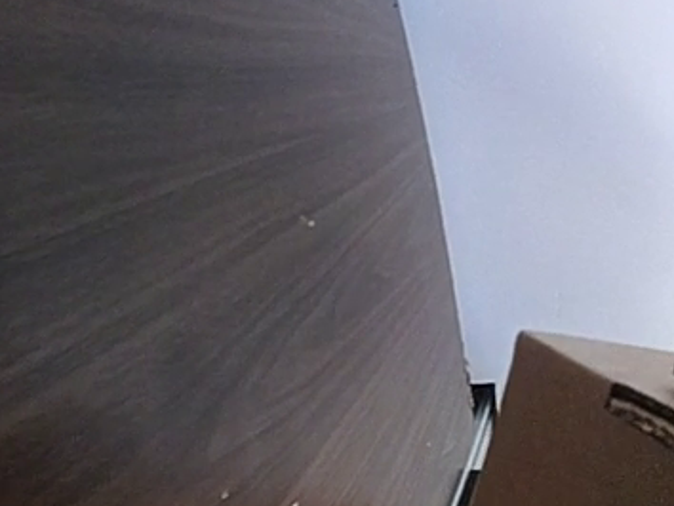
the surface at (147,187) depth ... 7.9 in.
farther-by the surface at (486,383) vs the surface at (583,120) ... 4.7 in.
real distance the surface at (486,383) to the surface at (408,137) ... 11.2 in.
